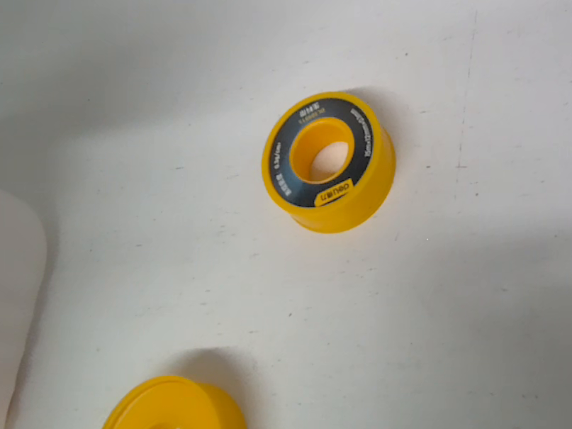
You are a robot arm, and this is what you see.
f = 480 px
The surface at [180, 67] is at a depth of 29 centimeters.
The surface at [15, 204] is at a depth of 26 centimeters.
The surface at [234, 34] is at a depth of 28 centimeters.
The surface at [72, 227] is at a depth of 28 centimeters.
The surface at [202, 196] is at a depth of 25 centimeters.
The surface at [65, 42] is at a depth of 35 centimeters.
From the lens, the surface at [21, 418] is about 25 centimeters away.
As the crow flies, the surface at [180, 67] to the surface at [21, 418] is 18 centimeters.
